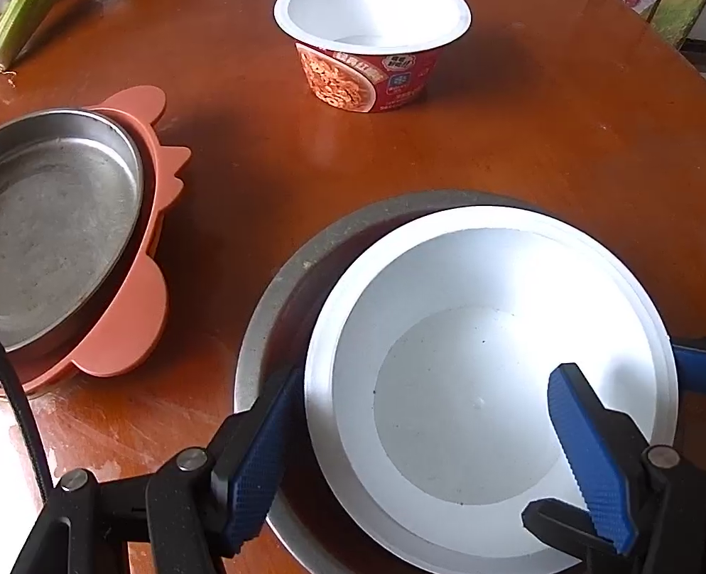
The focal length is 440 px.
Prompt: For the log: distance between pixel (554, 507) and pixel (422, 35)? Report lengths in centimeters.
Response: 25.3 cm

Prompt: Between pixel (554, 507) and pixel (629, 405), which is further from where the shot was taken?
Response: Pixel (629, 405)

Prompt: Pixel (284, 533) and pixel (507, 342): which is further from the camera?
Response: Pixel (507, 342)

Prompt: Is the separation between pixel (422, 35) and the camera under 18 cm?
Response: No

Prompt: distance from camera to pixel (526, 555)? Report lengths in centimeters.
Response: 9.6 cm

